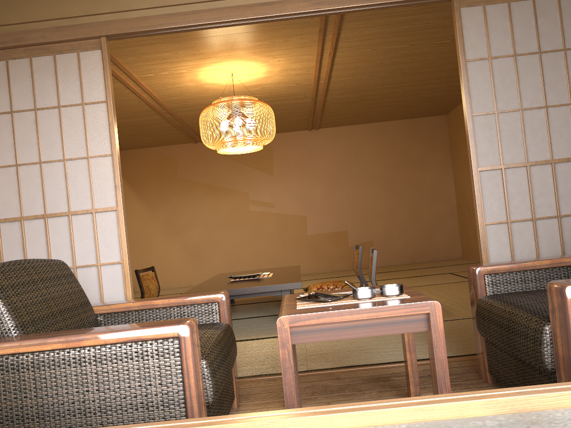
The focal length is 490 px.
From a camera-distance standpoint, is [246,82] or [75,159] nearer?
[75,159]

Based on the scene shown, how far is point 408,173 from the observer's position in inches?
337

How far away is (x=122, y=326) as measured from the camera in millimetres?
1568

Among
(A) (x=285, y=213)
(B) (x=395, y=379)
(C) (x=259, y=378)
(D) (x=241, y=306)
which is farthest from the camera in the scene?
(A) (x=285, y=213)

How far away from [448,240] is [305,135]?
10.0 feet

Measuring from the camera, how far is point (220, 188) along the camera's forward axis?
28.3ft

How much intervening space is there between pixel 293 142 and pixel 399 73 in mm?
3030

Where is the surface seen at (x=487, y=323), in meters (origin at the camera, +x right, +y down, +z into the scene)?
(0.84, 0.41, 2.05)

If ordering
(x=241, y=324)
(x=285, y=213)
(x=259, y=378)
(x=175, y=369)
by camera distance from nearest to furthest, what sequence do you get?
(x=175, y=369), (x=259, y=378), (x=241, y=324), (x=285, y=213)

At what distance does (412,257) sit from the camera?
8538 mm

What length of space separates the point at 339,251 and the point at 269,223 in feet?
4.30

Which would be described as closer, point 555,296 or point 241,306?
point 555,296

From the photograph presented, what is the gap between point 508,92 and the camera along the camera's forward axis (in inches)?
138

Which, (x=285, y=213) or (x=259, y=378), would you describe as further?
(x=285, y=213)

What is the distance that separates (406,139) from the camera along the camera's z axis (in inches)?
337

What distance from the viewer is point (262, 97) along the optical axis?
20.6ft

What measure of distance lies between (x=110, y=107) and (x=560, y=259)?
2374mm

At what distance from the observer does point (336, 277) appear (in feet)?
24.7

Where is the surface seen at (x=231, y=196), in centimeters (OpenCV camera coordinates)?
(-95, -48, 863)

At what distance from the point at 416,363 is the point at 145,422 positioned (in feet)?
3.69

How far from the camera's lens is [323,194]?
8.59 metres

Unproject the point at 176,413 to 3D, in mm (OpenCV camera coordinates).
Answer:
(-329, 574, 1494)

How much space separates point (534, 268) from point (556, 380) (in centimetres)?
73
